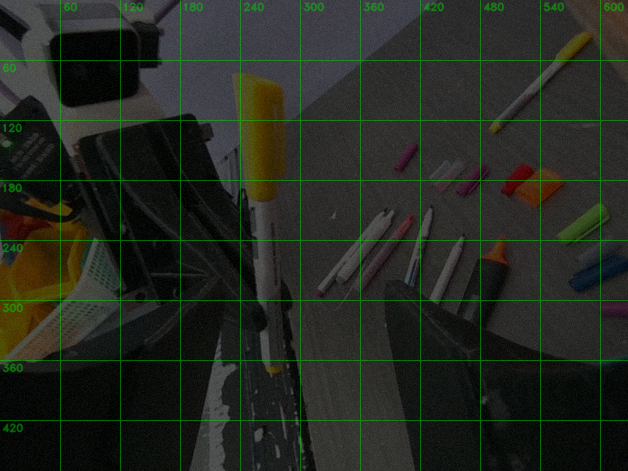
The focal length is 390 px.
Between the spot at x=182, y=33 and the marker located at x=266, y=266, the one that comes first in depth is the marker located at x=266, y=266.
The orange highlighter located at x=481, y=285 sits 33.2 cm from the camera.
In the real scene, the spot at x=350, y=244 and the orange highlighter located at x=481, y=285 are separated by 18.1 cm, point to point.
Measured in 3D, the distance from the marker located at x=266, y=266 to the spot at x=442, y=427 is 8.9 cm.
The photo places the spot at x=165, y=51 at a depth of 69.1 cm.
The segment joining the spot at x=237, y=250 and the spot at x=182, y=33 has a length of 64.5 cm.
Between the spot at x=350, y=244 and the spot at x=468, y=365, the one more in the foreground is the spot at x=468, y=365.
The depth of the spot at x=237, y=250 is 18.4 cm.
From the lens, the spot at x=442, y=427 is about 8.6 cm away.
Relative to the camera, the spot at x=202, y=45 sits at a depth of 69.4 cm.
